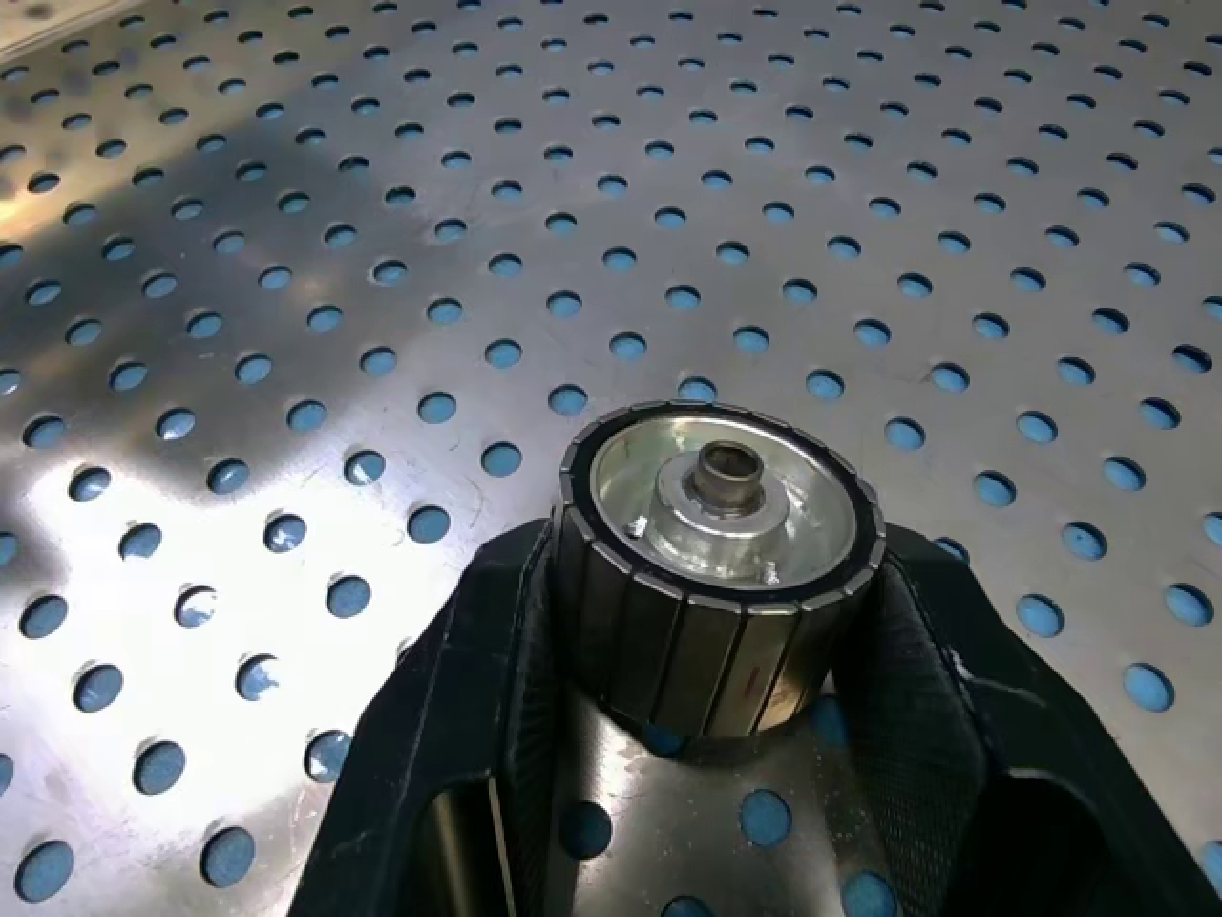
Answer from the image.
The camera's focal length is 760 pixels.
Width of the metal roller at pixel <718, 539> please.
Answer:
roughly 0.033 m
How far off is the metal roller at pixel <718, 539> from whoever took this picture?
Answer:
Looks like 0.079 m.
